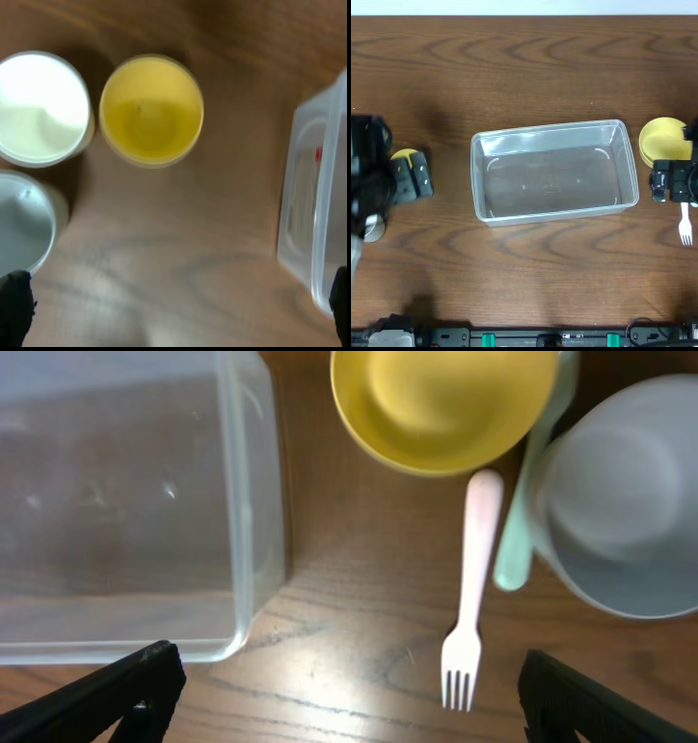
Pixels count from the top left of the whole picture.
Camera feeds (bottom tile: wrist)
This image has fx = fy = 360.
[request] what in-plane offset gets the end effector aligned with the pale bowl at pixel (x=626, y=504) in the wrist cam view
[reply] The alignment correction needed for the pale bowl at pixel (x=626, y=504) in the gripper's frame is 17.4 centimetres to the right and 0.4 centimetres up.
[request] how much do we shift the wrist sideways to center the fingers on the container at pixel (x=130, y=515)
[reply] To line the gripper up with the container at pixel (x=130, y=515), it needs to move 16.6 centimetres to the left.
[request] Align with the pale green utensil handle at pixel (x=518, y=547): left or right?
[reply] Relative to the gripper, the pale green utensil handle at pixel (x=518, y=547) is on the right.
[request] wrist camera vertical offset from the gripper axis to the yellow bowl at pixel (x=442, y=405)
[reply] In the tool frame, the up-or-down offset from the tool line to the yellow bowl at pixel (x=442, y=405) is 5.9 centimetres up.
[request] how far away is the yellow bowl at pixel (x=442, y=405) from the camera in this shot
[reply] The yellow bowl at pixel (x=442, y=405) has a depth from the camera of 23.0 centimetres.
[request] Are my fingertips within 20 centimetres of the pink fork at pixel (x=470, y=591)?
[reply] yes
